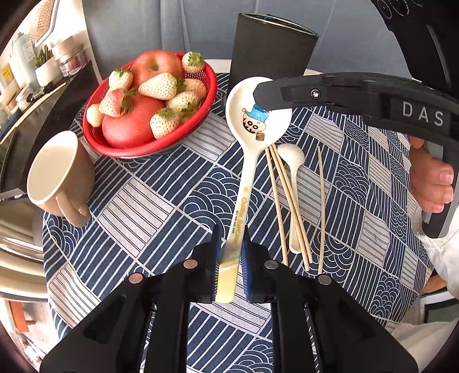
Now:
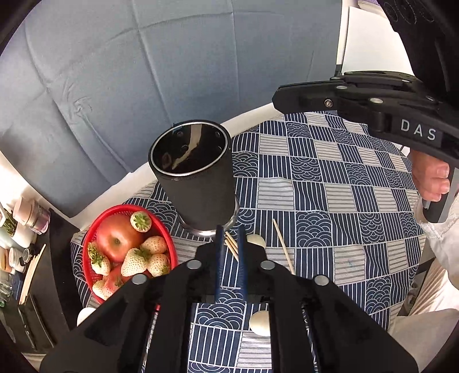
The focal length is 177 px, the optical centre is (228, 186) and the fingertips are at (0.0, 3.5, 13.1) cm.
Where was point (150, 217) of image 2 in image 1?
[205, 63]
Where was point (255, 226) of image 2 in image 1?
[299, 142]
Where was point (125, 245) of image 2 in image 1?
[162, 71]
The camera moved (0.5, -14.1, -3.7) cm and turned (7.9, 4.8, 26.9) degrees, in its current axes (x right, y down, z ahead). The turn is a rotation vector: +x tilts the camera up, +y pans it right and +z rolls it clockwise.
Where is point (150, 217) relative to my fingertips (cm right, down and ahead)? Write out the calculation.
In image 1: (205, 63)
Lens distortion: too large to triangulate
Depth ≈ 23.8 cm
Right of the camera ≈ -11.5 cm
Down from the camera ≈ 4.4 cm
From the fingertips = (right, down, depth) - fingertips = (-11.5, 4.4, 23.8) - (0.0, 3.5, 13.1) = (-11.5, 0.9, 10.7) cm
Between the fingers? no
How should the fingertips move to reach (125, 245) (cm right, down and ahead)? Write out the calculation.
In image 1: (162, 71)
Lens distortion: too large to triangulate
Depth ≈ 20.6 cm
Right of the camera ≈ -14.4 cm
Down from the camera ≈ 8.1 cm
From the fingertips = (right, down, depth) - fingertips = (-14.4, 8.1, 20.6) - (0.0, 3.5, 13.1) = (-14.4, 4.6, 7.5) cm
Between the fingers? no
